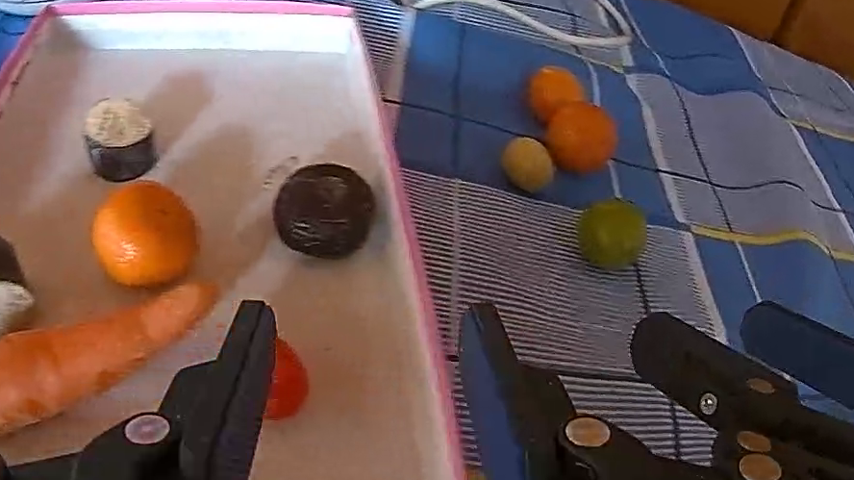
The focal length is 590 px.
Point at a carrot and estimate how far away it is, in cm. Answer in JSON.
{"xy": [20, 379], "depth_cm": 14.8}
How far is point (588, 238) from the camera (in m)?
0.25
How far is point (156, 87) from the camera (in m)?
0.31
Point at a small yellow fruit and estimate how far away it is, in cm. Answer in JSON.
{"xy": [527, 162], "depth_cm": 28.8}
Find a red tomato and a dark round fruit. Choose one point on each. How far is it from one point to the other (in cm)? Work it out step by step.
Red tomato: at (292, 388), depth ≈ 17.4 cm
Dark round fruit: at (324, 205), depth ≈ 22.7 cm
Difference in the image plane ≈ 5.4 cm
Depth difference = 22.7 − 17.4 = 5.3 cm
Total distance = √(difference in the image plane² + depth difference²) = √(5.4² + 5.3²) = 7.6 cm
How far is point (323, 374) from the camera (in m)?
0.20
